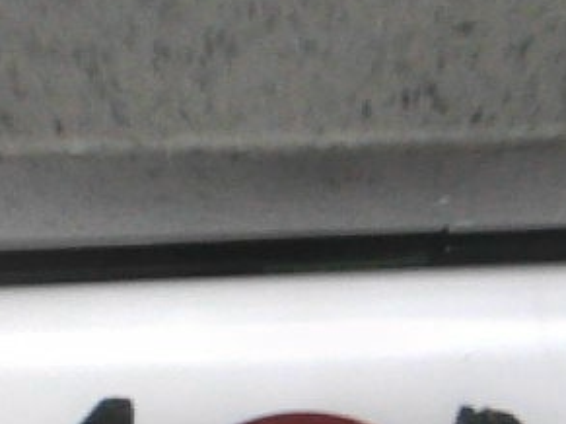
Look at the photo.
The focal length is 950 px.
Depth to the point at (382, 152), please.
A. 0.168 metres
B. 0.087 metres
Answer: A
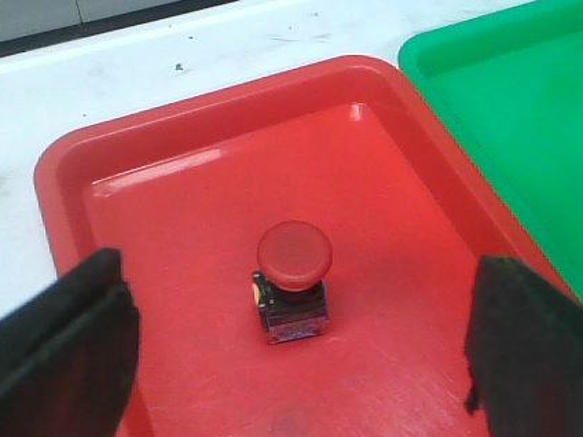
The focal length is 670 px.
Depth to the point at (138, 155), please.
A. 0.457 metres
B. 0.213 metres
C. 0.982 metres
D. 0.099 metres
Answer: A
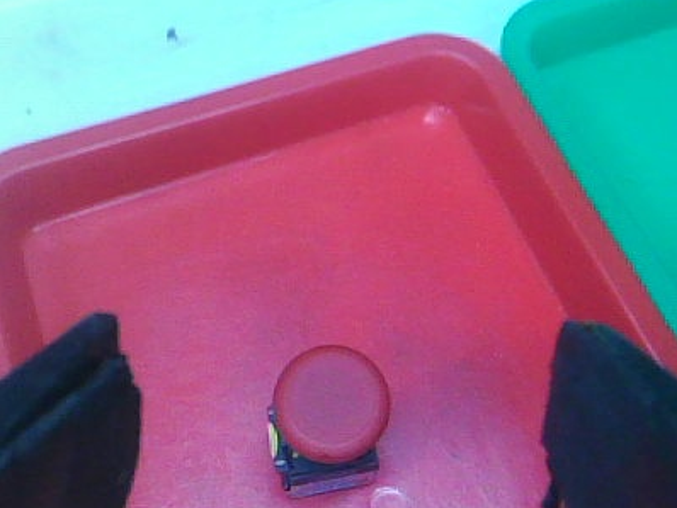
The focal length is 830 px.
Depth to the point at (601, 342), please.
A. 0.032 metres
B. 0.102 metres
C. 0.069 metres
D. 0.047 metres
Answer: B
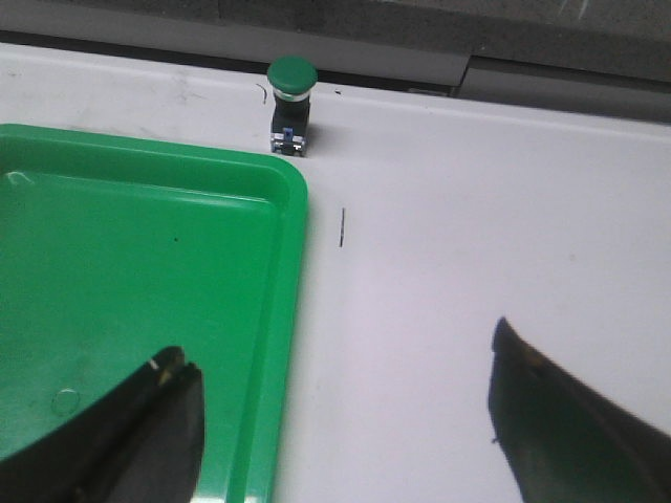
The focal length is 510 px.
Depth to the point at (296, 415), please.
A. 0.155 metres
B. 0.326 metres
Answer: B
